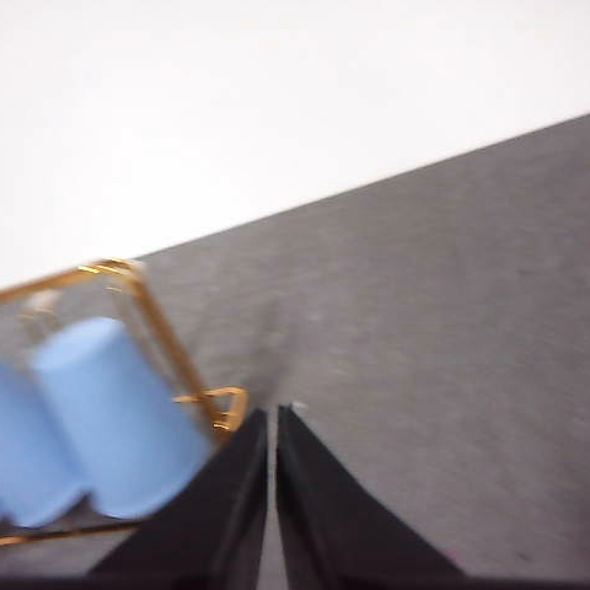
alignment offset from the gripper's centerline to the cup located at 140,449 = 7.9 cm to the left, 14.0 cm down
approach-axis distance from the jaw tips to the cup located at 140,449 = 17.8 cm
